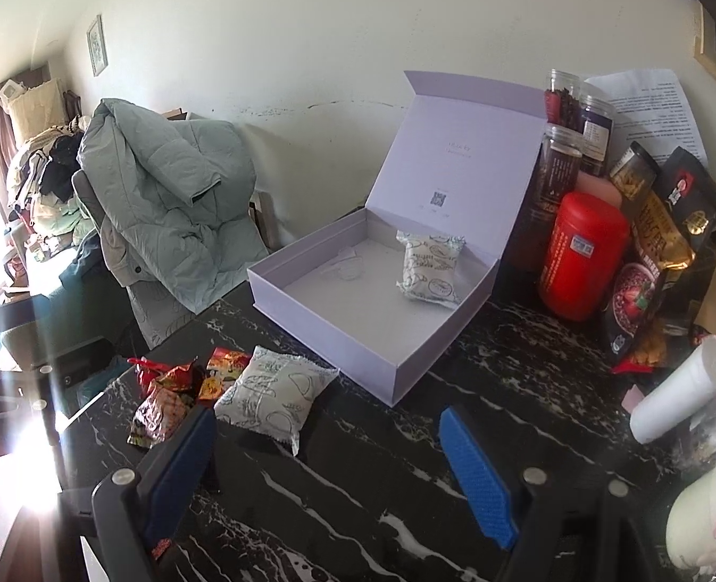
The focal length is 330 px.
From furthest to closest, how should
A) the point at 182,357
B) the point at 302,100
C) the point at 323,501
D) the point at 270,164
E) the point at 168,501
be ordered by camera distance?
the point at 270,164 > the point at 302,100 > the point at 182,357 > the point at 323,501 > the point at 168,501

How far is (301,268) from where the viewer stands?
0.449 metres

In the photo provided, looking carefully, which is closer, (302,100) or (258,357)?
(258,357)

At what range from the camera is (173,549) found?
173mm

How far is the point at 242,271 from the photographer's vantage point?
32.90 inches

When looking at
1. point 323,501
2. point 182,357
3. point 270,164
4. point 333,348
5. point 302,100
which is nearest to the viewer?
point 323,501

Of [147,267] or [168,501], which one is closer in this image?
[168,501]

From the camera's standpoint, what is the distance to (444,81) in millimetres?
413

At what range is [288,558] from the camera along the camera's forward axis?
0.600 ft

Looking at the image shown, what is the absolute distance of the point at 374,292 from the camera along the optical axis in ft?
1.397

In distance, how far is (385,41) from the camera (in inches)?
20.53

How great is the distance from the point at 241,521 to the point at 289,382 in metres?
0.129

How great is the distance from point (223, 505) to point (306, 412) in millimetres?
112

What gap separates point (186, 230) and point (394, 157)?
58.5cm

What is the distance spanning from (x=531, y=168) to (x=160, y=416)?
1.645 ft

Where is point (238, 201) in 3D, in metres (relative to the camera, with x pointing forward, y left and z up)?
(0.911, 0.352, 0.275)

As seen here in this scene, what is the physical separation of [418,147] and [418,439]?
406 mm

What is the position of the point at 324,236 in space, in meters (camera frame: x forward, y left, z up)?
(0.461, 0.046, 0.078)

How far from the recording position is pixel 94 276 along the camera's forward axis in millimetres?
770

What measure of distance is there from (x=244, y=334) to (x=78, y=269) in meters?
0.802

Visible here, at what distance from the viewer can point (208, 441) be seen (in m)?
0.097

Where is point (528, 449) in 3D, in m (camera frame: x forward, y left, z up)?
(0.252, -0.165, -0.144)

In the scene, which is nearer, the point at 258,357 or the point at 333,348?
the point at 258,357
